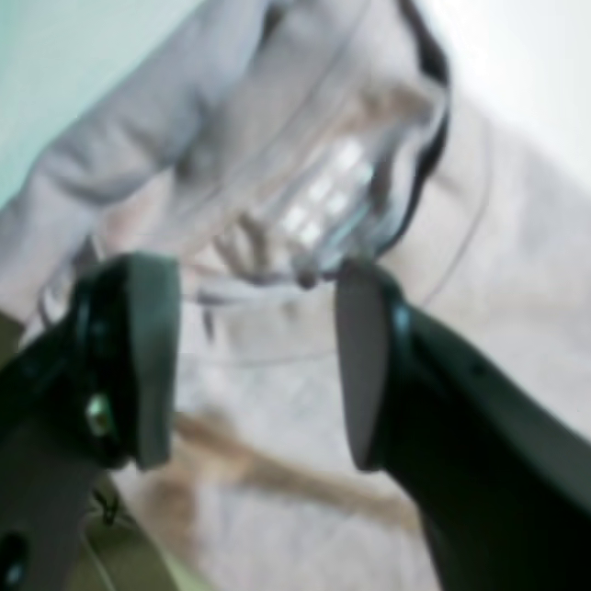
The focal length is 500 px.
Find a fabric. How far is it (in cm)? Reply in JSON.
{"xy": [517, 260], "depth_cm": 19.5}
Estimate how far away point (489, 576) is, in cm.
6.7
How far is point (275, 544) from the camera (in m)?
0.197
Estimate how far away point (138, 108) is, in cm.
18.2
